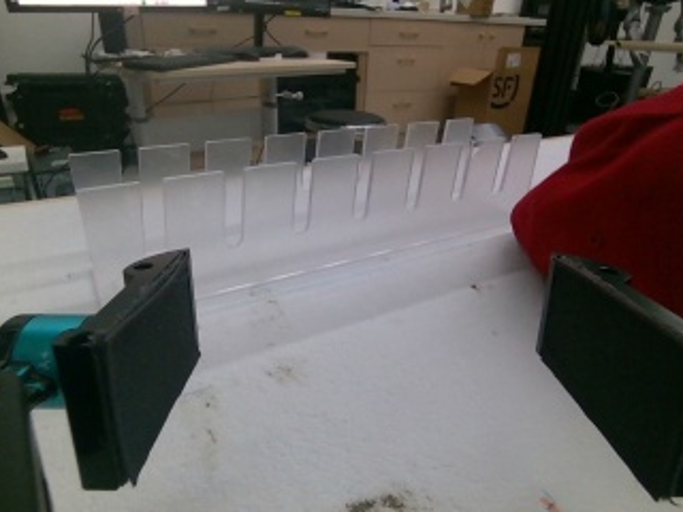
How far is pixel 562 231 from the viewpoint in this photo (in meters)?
0.250

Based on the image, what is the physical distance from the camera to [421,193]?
0.295 metres

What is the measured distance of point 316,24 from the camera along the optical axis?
2542 millimetres

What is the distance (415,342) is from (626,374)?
14.6 cm

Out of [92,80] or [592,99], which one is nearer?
[92,80]

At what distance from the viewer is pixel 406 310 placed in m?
0.247

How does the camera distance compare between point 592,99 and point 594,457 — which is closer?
point 594,457

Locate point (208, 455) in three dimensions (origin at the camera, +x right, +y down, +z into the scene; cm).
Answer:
(-4.7, 7.0, 16.0)

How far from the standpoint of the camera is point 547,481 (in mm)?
159

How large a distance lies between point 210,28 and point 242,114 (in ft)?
2.396

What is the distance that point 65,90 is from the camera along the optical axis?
237.0 cm

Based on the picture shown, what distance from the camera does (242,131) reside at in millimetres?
2021

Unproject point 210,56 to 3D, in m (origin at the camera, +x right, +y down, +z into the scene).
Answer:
(-0.454, -0.689, 1.575)

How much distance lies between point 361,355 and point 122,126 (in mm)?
2676

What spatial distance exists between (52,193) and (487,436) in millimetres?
1675

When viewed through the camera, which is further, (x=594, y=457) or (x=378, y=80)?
(x=378, y=80)

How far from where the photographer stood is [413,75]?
289.4cm
